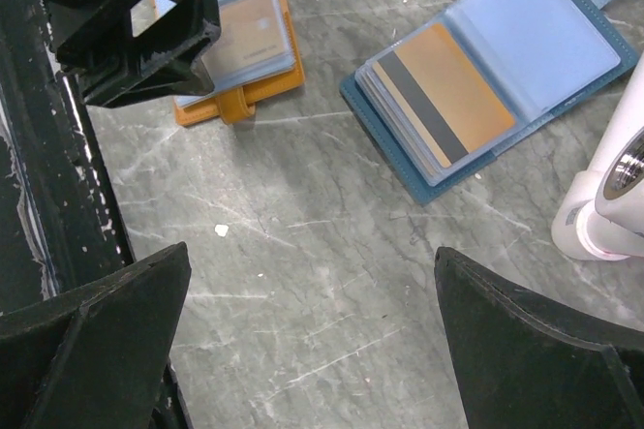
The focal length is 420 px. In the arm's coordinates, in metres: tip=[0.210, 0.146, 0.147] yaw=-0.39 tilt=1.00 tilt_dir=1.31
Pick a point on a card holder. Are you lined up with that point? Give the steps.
Card holder: at (521, 48)
Spot straight below the gripper: (357, 256)
Gap right in the image ≈ 0.107 m
Gap up in the image ≈ 0.131 m
Image right, in the arm's axes = (cos(yaw), sin(yaw)) = (cos(-0.39), sin(-0.39)) = (0.925, -0.380)
Image up, in the arm's axes = (-sin(yaw), cos(yaw)) = (0.380, 0.925)
Move = gap right × image right + gap up × image up = 0.107 × (0.925, -0.380) + 0.131 × (0.380, 0.925) = (0.149, 0.081) m
Goal = tip + move = (0.210, 0.146) + (0.149, 0.081) = (0.359, 0.227) m
Length of the move = √(0.149² + 0.081²) = 0.170 m
Lined up (within 0.02 m)? 0.170 ≥ 0.02, so no
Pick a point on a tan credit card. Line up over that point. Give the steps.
Tan credit card: at (455, 111)
Spot straight below the gripper: (357, 256)
Gap right in the image ≈ 0.065 m
Gap up in the image ≈ 0.092 m
Image right, in the arm's axes = (cos(yaw), sin(yaw)) = (cos(-0.39), sin(-0.39)) = (0.925, -0.380)
Image up, in the arm's axes = (-sin(yaw), cos(yaw)) = (0.380, 0.925)
Move = gap right × image right + gap up × image up = 0.065 × (0.925, -0.380) + 0.092 × (0.380, 0.925) = (0.095, 0.060) m
Goal = tip + move = (0.210, 0.146) + (0.095, 0.060) = (0.305, 0.206) m
Length of the move = √(0.095² + 0.060²) = 0.112 m
Lined up before moving (within 0.02 m)? 0.112 ≥ 0.02, so no
